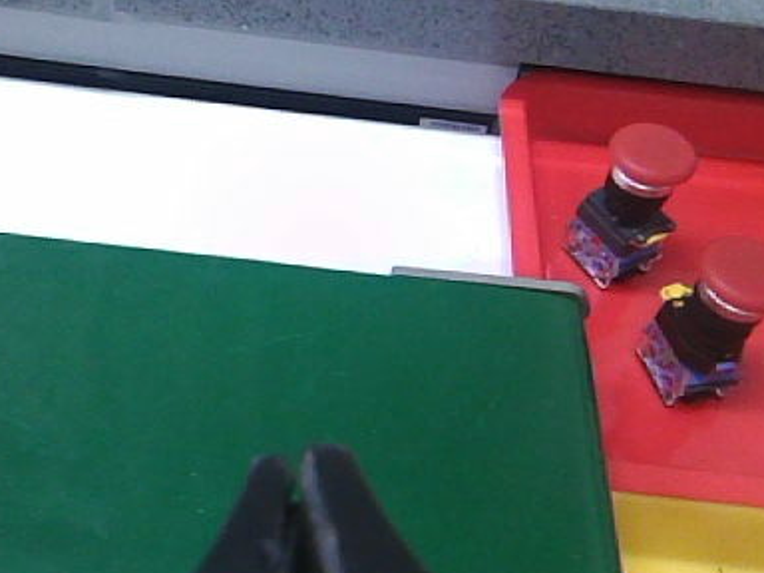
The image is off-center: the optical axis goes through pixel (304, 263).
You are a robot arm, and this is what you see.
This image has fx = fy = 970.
Q1. Roughly where is the red button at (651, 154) relative to the camera, in millimeters? Use x right, y down, z forward for the axes and give x, y, z.
A1. (154, -48, 431)

